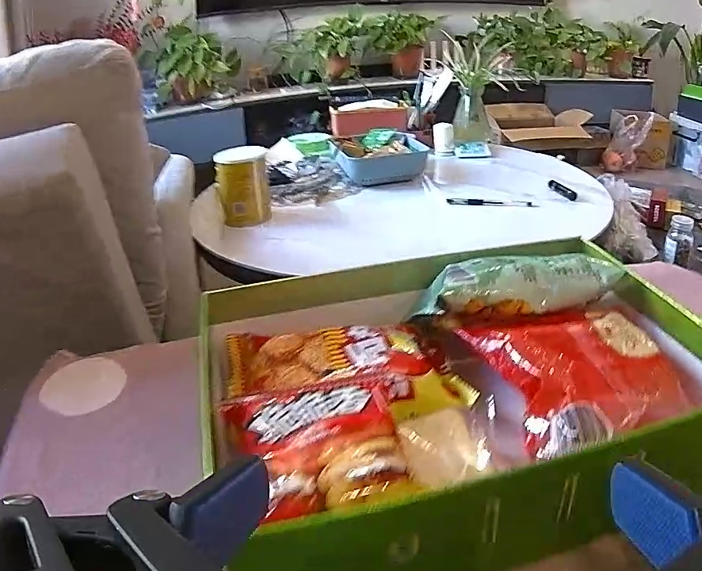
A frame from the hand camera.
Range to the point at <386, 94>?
That's 2.427 m.
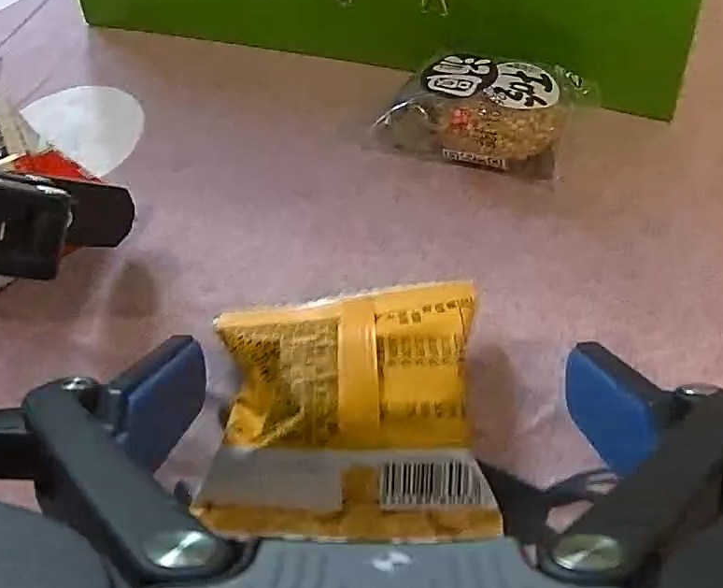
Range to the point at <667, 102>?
That's 0.227 m.
